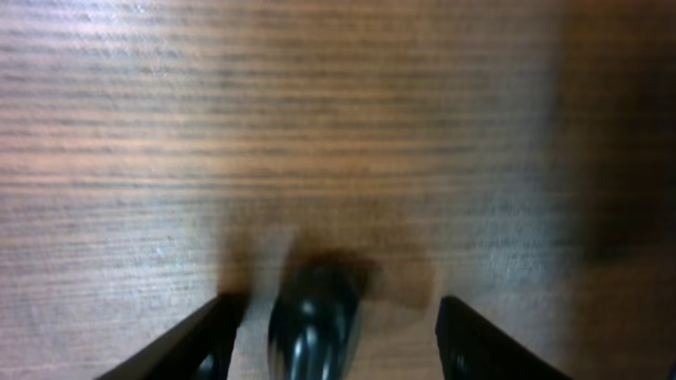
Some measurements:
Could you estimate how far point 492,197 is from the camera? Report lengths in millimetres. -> 90 millimetres
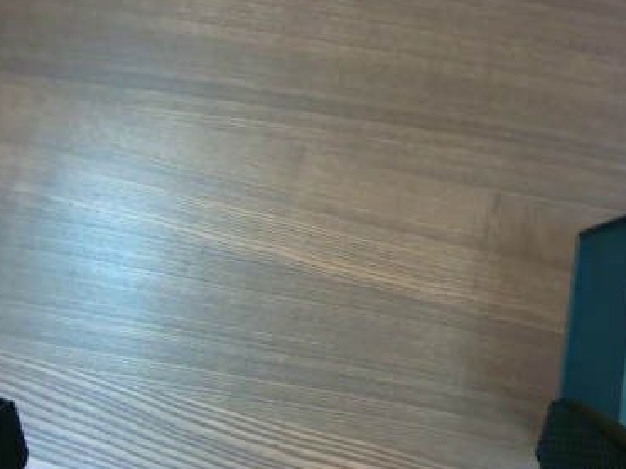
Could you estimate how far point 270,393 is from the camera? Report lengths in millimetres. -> 424 millimetres
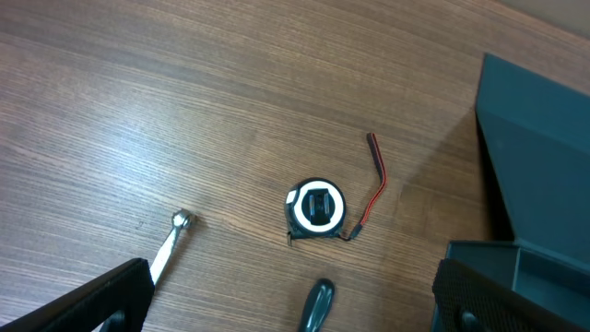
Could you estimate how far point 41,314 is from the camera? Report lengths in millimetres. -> 61 millimetres
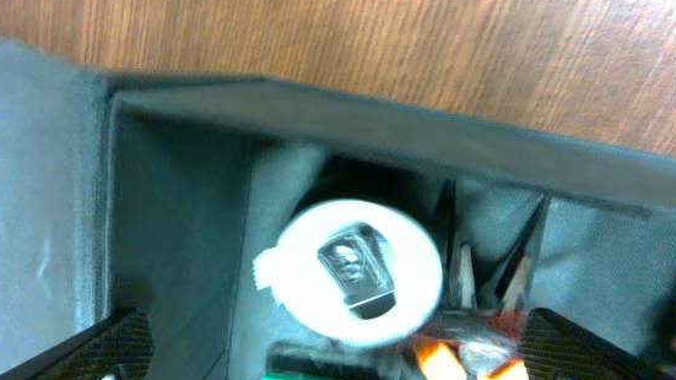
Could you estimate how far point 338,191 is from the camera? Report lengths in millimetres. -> 151 millimetres
